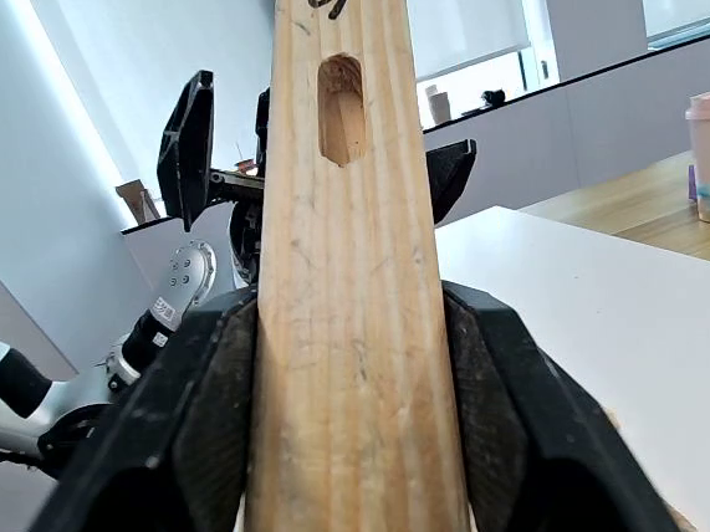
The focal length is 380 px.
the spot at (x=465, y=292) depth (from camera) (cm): 8.3
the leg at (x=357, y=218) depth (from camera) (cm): 9.0
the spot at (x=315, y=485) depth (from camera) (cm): 6.8
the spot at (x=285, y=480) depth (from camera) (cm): 6.8
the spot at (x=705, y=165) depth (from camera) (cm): 57.4
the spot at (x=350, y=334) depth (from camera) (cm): 7.8
